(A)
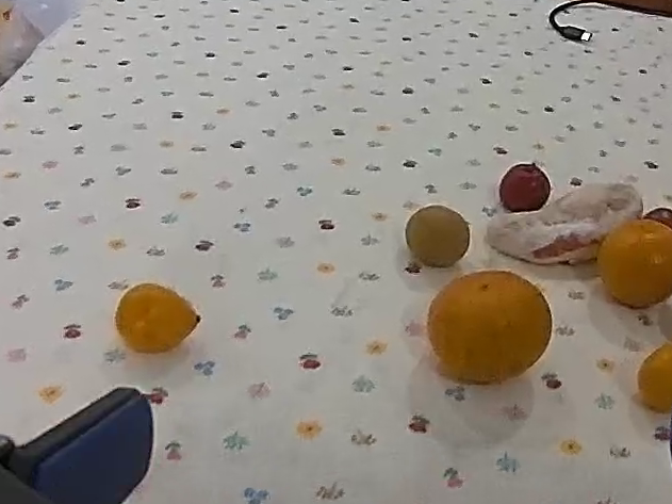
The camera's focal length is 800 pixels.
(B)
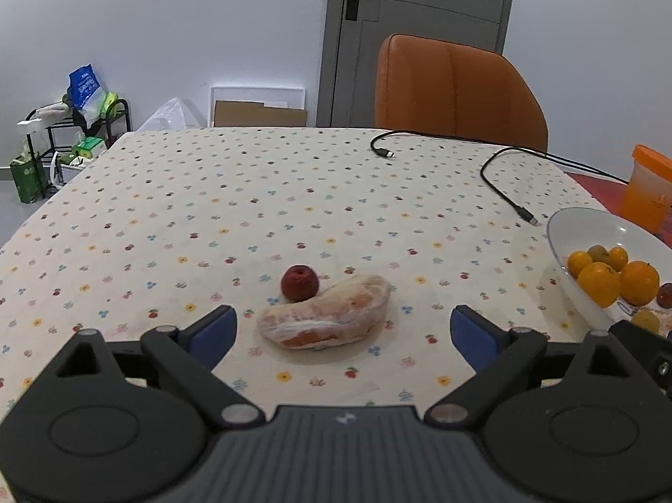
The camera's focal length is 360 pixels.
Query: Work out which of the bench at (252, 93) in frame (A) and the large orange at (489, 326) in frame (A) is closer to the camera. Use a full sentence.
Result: The nearer to the camera, of the bench at (252, 93) in frame (A) and the large orange at (489, 326) in frame (A), is the large orange.
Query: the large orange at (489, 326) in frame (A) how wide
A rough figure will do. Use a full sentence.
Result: The estimated width of the large orange at (489, 326) in frame (A) is 45 millimetres.
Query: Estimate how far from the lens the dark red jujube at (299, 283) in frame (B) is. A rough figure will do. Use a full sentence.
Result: From the lens, the dark red jujube at (299, 283) in frame (B) is about 222 millimetres away.
